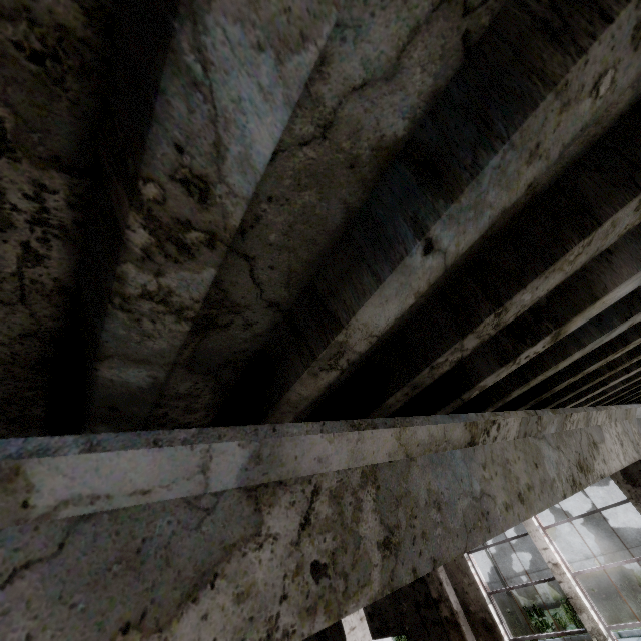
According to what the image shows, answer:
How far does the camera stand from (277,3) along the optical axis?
345 mm

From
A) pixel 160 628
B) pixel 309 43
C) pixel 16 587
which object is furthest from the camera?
pixel 160 628

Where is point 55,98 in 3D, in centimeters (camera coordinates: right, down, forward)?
(-39, -32, 47)

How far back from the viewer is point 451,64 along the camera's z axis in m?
0.60

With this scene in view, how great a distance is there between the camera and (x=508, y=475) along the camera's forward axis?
138 cm

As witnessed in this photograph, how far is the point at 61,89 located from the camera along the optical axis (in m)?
0.46

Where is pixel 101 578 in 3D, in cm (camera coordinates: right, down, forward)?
(-36, 43, 53)

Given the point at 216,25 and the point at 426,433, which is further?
the point at 426,433

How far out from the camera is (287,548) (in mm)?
725

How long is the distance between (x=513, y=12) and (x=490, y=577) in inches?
861

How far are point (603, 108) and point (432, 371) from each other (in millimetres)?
916

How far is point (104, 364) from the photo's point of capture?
68 centimetres

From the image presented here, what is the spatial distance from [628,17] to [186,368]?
1.22m

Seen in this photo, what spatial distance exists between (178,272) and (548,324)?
1.48 metres

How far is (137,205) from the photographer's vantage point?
46 cm

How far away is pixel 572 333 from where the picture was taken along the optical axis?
1.72m

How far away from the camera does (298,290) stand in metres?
0.94

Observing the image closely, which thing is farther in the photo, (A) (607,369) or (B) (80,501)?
(A) (607,369)

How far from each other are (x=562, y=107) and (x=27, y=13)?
0.80m

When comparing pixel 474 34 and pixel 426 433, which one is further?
pixel 426 433

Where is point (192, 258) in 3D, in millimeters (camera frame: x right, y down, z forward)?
(-219, -106, 551)

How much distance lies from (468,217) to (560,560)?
8.49 meters

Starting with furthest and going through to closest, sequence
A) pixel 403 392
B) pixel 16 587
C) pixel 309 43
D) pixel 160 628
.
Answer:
1. pixel 403 392
2. pixel 160 628
3. pixel 16 587
4. pixel 309 43
